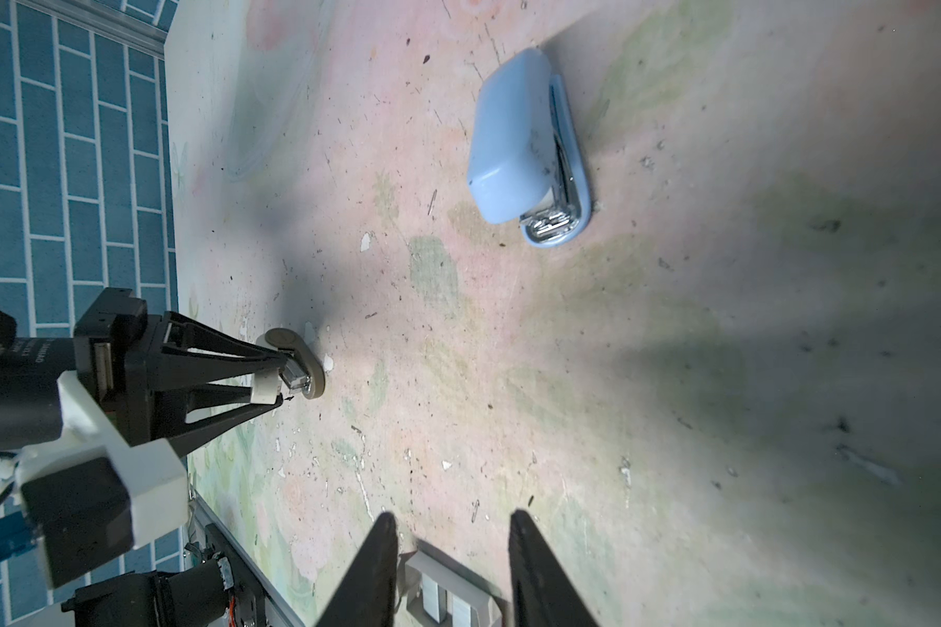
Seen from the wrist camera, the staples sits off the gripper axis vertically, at 12.1 cm down.
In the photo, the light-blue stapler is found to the right of the gripper.
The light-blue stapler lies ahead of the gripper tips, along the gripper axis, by 5.3 cm.
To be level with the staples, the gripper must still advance 5.0 cm.
